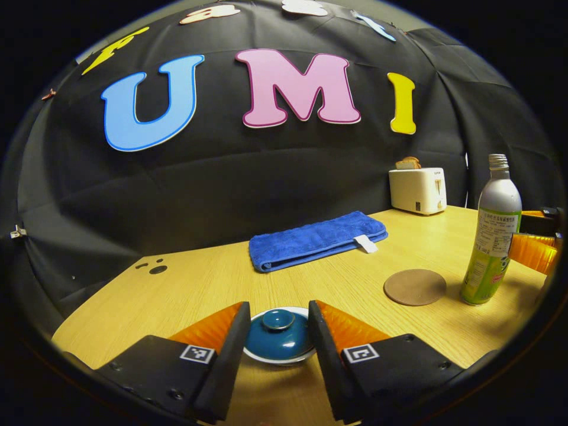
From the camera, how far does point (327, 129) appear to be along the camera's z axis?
0.536 metres

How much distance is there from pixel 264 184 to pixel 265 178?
0.018 metres

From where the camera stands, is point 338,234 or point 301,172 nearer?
point 338,234

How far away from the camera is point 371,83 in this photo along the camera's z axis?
50.5 centimetres

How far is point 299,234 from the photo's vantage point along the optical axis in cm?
49.8

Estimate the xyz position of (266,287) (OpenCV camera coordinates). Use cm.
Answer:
(-3.0, 14.4, 30.3)

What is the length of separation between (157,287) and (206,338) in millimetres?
346

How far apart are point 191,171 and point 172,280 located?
1.065 ft

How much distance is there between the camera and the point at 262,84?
0.441 metres

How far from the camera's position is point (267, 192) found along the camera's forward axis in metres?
0.554

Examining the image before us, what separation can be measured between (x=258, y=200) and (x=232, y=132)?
23.7cm

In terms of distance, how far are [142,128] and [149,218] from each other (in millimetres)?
307

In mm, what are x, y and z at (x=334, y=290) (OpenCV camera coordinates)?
(77, 133, 263)

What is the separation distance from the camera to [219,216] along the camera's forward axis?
1.778 ft

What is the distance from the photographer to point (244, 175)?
521mm

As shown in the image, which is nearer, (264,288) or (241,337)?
(241,337)

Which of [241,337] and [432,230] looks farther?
[432,230]

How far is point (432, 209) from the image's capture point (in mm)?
518

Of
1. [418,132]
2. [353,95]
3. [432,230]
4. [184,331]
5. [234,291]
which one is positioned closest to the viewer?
[184,331]

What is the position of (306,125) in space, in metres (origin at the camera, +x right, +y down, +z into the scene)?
(0.068, -0.298, 0.518)

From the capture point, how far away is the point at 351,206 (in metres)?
0.646

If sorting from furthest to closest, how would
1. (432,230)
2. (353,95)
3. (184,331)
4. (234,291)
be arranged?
(353,95)
(432,230)
(234,291)
(184,331)

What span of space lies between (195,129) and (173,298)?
1.522 feet
